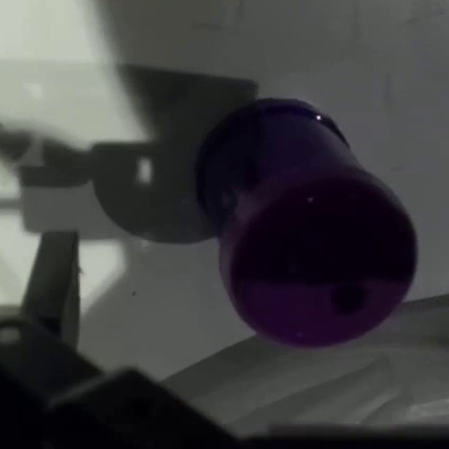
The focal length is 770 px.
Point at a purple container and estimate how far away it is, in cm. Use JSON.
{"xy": [317, 256], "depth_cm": 17.5}
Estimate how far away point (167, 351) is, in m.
0.252
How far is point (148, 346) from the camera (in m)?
0.250
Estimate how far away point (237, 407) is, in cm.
23.9
